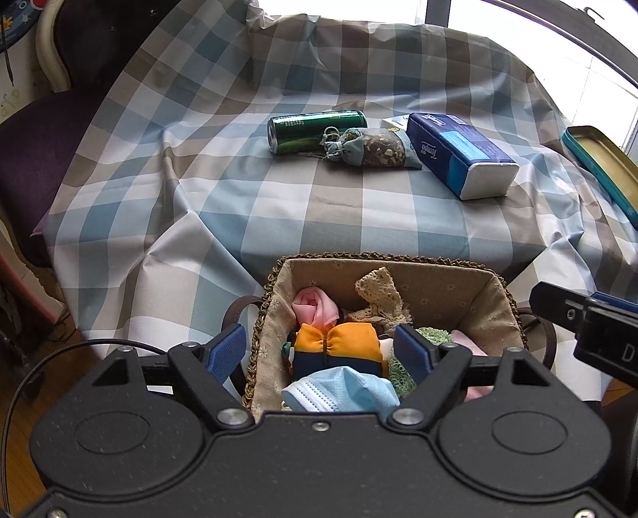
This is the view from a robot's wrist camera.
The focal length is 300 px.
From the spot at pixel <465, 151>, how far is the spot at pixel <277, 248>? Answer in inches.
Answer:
10.3 in or so.
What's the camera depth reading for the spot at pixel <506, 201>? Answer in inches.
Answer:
14.1 in from the camera.
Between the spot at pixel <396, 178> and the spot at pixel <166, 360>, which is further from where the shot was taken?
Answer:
It would be the spot at pixel <396, 178>.
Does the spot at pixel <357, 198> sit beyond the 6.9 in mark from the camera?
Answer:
yes
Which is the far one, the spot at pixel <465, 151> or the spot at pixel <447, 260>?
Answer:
That's the spot at pixel <465, 151>.
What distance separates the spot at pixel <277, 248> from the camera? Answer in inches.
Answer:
Looks like 12.4 in.
